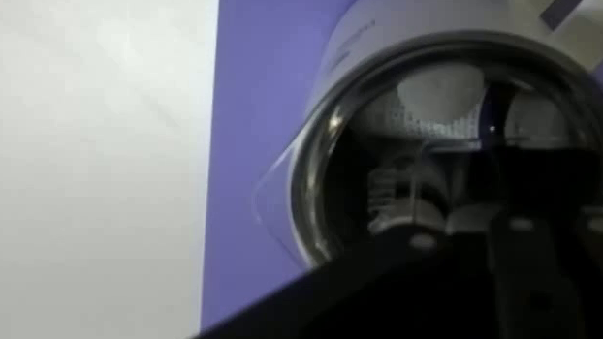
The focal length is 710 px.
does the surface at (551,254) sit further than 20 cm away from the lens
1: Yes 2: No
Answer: 2
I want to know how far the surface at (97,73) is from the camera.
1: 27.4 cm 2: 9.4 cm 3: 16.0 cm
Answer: 1
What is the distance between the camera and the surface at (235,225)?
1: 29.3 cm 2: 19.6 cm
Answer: 1
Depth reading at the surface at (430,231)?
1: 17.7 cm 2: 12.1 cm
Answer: 2
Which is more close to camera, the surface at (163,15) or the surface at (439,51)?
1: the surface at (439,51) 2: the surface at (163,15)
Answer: 1
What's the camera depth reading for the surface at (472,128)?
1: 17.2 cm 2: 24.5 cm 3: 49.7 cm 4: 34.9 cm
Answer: 1
